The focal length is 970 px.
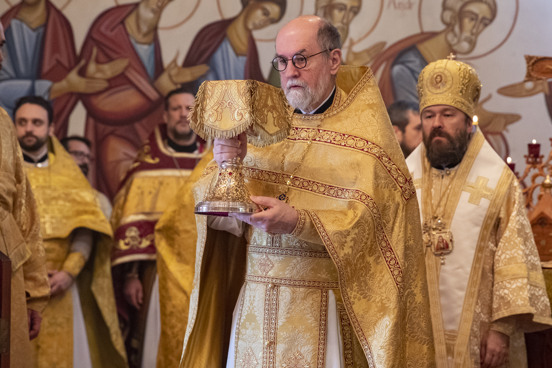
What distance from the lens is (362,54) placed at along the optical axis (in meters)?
8.21

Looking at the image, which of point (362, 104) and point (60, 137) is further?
point (60, 137)

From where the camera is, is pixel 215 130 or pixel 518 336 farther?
pixel 518 336

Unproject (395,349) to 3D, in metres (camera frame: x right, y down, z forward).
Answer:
(0.45, 0.62, 3.62)

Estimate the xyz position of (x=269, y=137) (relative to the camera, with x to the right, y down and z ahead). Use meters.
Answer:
(-0.02, -0.17, 3.47)

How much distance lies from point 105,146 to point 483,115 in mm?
3083

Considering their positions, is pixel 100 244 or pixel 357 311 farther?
pixel 100 244

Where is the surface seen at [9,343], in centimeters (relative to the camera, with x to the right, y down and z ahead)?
(-114, 68, 426)

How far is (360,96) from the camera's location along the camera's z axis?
3.93 meters

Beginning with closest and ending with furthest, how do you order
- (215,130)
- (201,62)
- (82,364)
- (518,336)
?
(215,130), (518,336), (82,364), (201,62)

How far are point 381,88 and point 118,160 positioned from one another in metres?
2.22

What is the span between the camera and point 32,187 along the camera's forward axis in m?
6.05

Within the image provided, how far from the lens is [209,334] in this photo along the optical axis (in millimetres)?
3931

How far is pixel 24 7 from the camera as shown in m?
7.56

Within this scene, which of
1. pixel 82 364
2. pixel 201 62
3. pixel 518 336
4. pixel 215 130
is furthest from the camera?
pixel 201 62

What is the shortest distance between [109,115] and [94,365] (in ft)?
6.60

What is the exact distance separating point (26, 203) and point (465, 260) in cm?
233

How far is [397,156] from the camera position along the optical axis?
152 inches

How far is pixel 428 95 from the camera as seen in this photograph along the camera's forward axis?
527 centimetres

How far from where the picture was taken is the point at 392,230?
379 cm

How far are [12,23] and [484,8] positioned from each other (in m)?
3.84

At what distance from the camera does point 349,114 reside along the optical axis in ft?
12.7

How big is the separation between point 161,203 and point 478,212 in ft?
8.43
